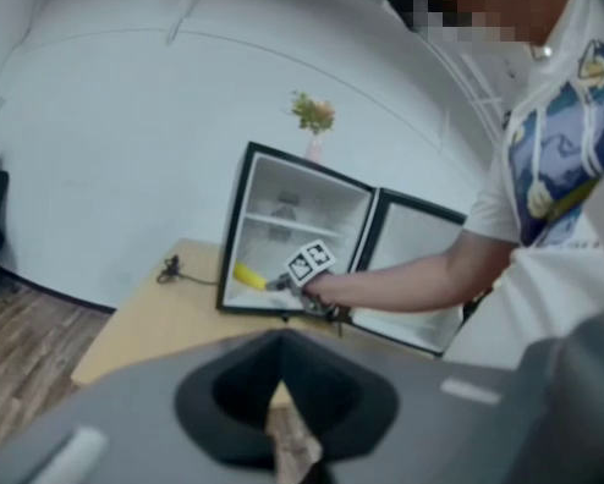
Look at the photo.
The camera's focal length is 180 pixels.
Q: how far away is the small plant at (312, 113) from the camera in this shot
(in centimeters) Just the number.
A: 57.5
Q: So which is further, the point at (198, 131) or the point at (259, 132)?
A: point at (259, 132)
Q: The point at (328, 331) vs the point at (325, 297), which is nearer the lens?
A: point at (325, 297)
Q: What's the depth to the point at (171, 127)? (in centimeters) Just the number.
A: 81.1
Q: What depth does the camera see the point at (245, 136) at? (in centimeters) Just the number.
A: 98.8
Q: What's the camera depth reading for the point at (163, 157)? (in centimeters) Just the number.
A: 83.7
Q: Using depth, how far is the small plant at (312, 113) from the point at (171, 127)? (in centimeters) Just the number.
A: 85.3
